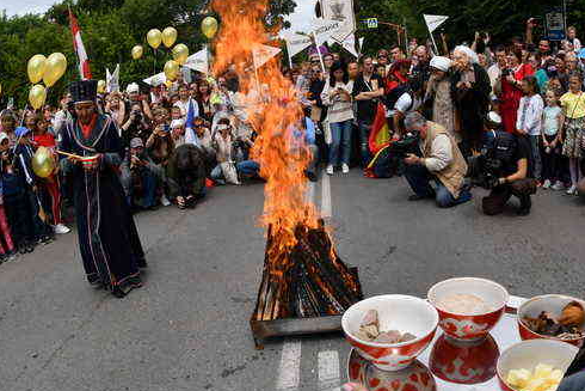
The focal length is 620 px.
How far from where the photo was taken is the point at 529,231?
7859 millimetres

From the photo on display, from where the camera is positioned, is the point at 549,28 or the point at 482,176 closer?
the point at 482,176

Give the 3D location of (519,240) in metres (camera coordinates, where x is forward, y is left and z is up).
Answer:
(7.53, -2.89, -0.58)

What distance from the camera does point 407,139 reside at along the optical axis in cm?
1014

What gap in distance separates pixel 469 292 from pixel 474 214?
6894mm

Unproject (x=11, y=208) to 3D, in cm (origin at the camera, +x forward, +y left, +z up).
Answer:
(1034, 431, -19)

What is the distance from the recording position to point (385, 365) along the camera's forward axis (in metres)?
2.06

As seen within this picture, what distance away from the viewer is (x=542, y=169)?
9999 mm

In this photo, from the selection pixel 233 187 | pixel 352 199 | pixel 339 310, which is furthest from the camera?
pixel 233 187

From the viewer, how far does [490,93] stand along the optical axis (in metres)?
10.8

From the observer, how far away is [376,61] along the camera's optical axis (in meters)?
16.2

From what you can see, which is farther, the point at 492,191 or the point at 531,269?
the point at 492,191

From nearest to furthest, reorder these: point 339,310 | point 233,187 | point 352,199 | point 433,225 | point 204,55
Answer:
point 339,310 < point 433,225 < point 352,199 < point 233,187 < point 204,55

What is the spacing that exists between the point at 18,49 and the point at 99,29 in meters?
5.67

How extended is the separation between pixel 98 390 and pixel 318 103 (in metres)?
9.87

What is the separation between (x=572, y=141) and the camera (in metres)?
8.99

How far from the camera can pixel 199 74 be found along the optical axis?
17.5 m

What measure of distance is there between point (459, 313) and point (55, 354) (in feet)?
16.7

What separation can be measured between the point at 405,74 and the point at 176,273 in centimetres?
860

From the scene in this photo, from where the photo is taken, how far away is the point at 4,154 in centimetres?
1022

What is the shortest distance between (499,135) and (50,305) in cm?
634

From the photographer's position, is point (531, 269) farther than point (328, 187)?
No

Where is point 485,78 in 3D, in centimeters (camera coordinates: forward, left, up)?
(1066, -346, 210)
